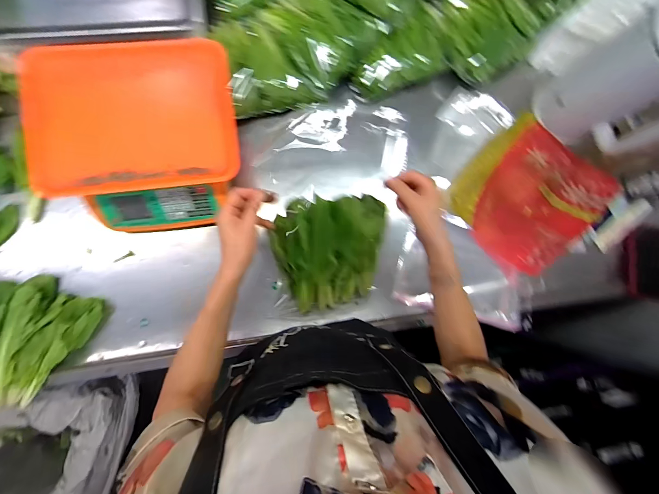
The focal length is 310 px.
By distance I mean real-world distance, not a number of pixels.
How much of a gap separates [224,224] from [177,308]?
0.859 ft

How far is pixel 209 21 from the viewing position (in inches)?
23.14

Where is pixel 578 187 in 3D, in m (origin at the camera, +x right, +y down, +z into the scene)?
(0.547, -0.130, 0.678)

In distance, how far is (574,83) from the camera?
2.025 ft

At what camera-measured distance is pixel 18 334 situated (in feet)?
1.677

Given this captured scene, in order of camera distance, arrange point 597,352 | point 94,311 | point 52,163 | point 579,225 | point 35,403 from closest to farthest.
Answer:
point 52,163 < point 94,311 < point 579,225 < point 35,403 < point 597,352

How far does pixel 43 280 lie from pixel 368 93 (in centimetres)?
70.9

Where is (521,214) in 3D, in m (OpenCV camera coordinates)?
(0.412, -0.070, 0.661)

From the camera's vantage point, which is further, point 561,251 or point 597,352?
point 597,352

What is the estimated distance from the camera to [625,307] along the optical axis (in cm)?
74.3

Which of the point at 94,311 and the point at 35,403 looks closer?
the point at 94,311

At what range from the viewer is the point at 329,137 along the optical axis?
1.445 feet

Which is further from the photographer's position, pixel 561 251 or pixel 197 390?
pixel 561 251

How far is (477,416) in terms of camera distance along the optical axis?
0.259 m

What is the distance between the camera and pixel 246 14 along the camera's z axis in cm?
57.8

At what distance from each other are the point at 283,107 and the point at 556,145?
1.962 feet

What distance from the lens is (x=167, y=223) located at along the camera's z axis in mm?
580

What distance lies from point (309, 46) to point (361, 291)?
0.462 metres

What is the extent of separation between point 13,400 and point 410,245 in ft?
2.488

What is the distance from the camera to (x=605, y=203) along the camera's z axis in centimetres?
67.5

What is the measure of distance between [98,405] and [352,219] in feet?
2.630

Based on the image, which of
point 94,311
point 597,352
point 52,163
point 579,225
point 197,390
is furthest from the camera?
point 597,352

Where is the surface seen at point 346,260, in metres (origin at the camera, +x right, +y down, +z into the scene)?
(0.030, 0.023, 0.532)
